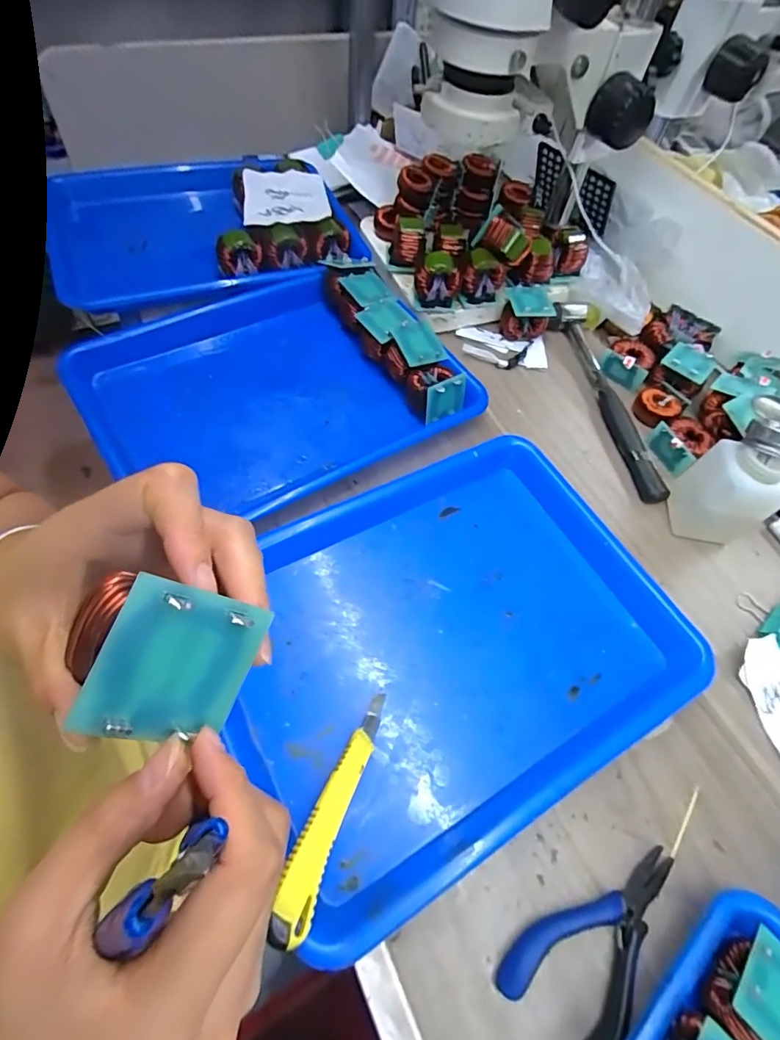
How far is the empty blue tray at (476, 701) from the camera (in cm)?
36.1
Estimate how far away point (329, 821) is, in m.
0.284
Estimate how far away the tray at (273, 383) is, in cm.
45.6
